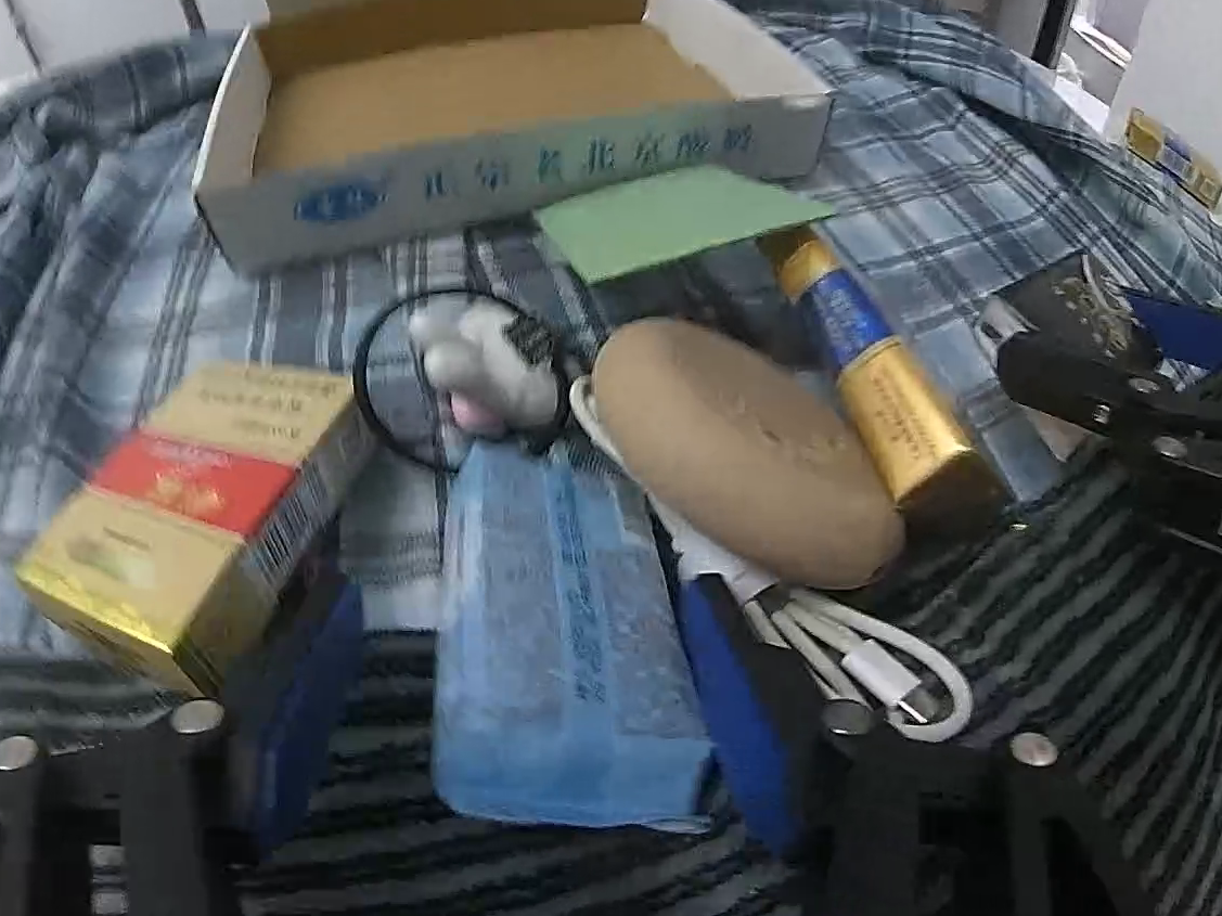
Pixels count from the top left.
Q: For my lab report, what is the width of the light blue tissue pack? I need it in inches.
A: roughly 1.6 in
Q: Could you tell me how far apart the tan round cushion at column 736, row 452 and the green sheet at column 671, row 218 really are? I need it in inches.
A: roughly 3.7 in
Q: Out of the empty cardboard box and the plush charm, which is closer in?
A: the plush charm
